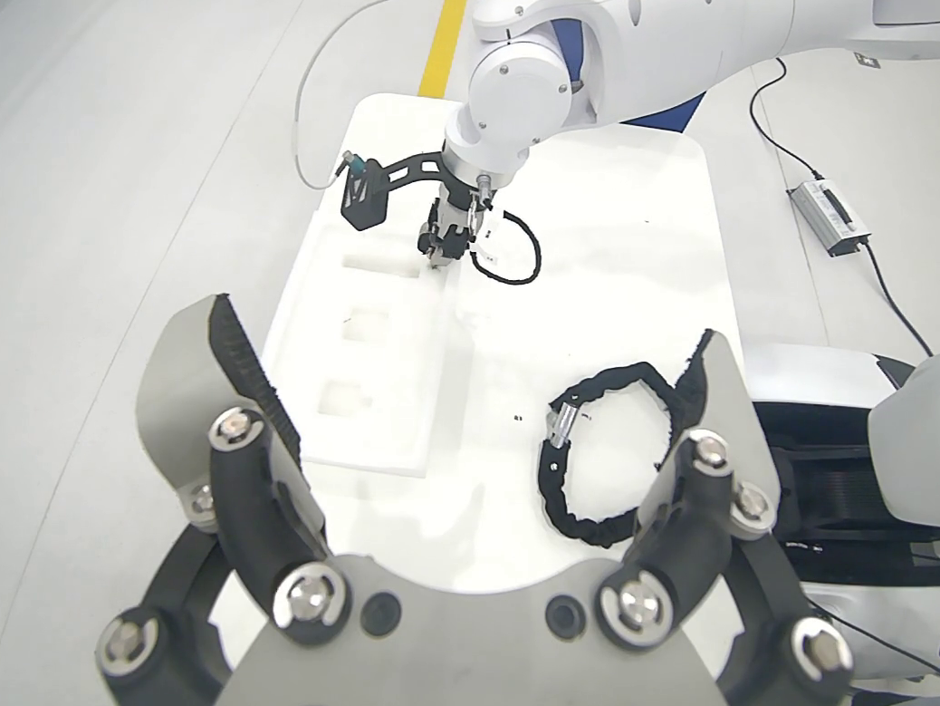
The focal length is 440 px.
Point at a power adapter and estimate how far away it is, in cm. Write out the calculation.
Position in the image: (831, 217)
Edges: (805, 181), (856, 252)
Apparent size = √((856 − 805)² + (252 − 181)²) = 87 px
Physical size ≈ 29.3 cm
Distance from the camera = focal length × physical size ÷ apparent size = 440 × 29.3 ÷ 87 = 148.2 cm
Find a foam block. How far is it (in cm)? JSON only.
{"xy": [376, 369], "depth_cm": 48.2}
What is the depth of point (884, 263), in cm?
142.9
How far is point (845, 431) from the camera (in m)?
0.82
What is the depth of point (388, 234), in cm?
56.8
